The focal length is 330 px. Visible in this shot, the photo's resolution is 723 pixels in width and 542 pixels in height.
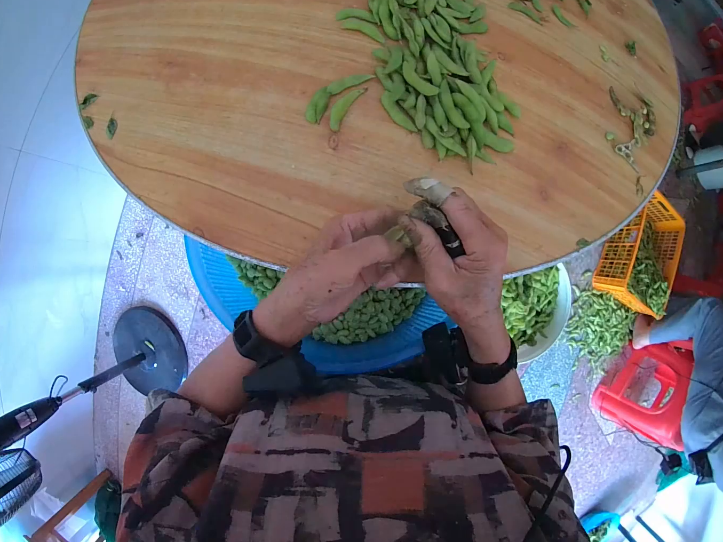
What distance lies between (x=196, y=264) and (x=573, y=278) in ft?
4.063

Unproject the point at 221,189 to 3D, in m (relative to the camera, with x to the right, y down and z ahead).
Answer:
(-0.149, -0.086, 0.319)

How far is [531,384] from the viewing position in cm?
111.3

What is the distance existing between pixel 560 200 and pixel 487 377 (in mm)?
214

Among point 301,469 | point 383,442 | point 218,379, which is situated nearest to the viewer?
point 301,469

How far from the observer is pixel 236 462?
0.221 meters

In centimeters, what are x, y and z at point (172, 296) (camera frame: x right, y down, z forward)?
(-70.6, 9.9, 107.8)

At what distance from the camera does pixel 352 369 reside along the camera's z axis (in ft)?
1.236

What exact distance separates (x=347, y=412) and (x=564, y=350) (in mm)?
1164

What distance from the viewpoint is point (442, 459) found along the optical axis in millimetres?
244

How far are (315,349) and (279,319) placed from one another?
16.5cm

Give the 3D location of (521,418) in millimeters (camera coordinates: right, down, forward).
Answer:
(185, 172, 319)

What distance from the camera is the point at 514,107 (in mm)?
303

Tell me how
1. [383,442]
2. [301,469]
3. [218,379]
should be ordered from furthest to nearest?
1. [218,379]
2. [383,442]
3. [301,469]

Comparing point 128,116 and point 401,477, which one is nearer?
point 401,477

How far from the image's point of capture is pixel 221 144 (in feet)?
1.033

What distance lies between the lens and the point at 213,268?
0.393 m

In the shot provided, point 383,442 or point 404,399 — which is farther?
point 404,399

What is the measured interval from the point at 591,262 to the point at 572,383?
0.505 m

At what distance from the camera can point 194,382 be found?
0.984 ft

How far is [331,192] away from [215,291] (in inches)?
7.54

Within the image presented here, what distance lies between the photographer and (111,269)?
42.18 inches
